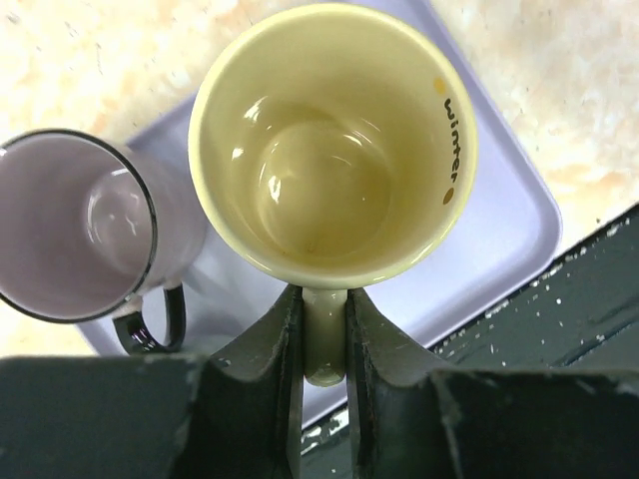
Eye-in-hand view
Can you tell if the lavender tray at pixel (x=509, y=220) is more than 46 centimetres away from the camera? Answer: No
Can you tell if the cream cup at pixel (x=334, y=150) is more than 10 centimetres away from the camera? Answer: Yes
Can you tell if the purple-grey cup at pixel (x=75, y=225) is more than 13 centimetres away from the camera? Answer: Yes
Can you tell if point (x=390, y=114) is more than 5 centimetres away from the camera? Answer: Yes
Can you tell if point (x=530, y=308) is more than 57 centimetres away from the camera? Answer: No
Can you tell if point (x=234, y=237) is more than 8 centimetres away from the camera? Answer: Yes
